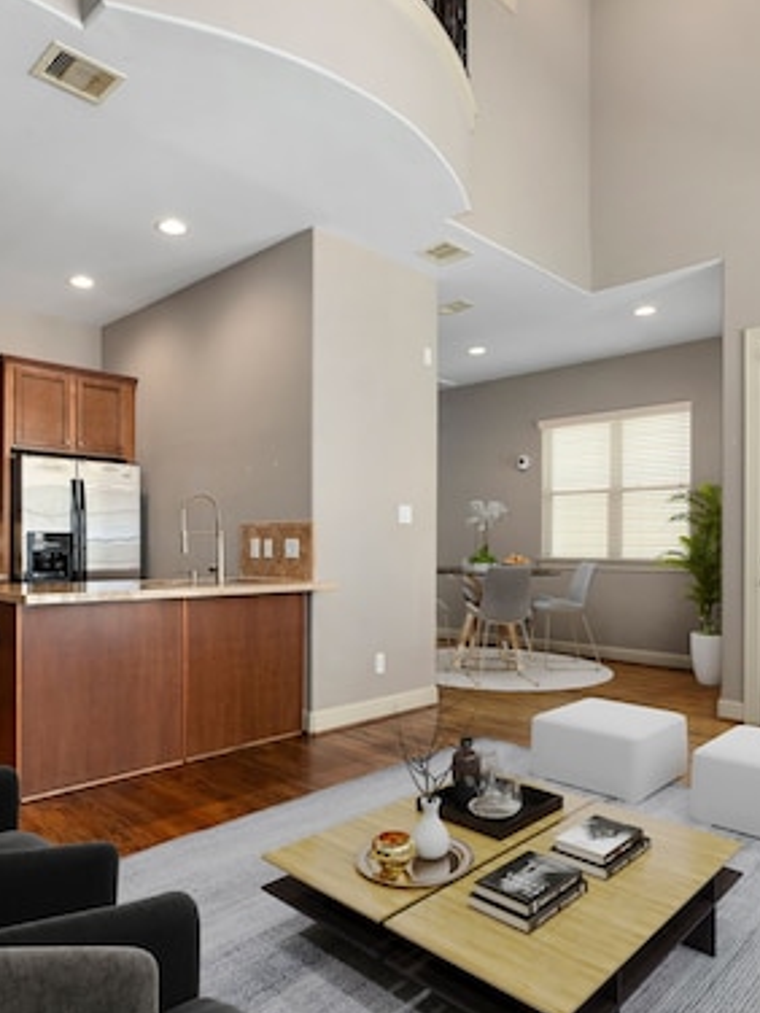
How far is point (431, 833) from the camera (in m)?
1.83
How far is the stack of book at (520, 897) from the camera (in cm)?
165.5
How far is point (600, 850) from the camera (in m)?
1.91
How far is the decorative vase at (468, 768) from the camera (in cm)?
221.1
